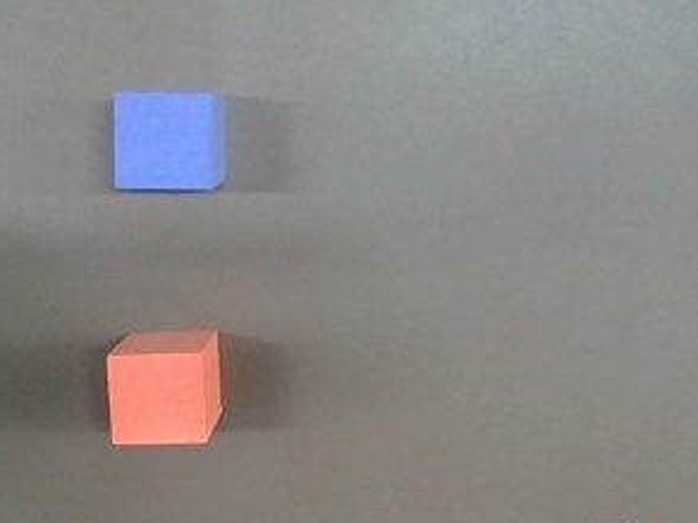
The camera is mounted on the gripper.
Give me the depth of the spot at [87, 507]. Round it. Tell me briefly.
68 cm.
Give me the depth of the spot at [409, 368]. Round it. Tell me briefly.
65 cm.
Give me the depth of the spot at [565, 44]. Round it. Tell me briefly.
61 cm.
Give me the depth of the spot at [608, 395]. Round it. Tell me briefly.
65 cm.
